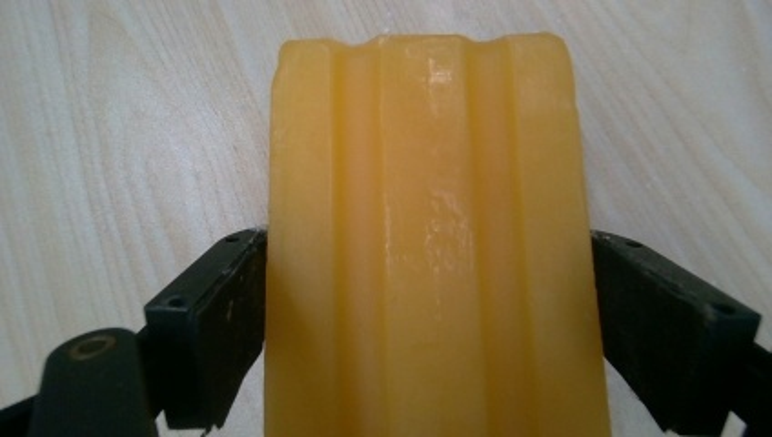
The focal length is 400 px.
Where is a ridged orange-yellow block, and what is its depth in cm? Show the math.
Pixel: (432, 334)
Opposite edges: (270, 235), (589, 235)
Size in the image = 589 - 270 = 319 px
Physical size ≈ 6.4 cm
Depth = focal length · physical size / size in the image = 400 · 6.4 / 319 = 8.0 cm
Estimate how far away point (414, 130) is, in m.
0.081
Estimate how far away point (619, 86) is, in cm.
12.3
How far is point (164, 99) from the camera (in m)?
0.125
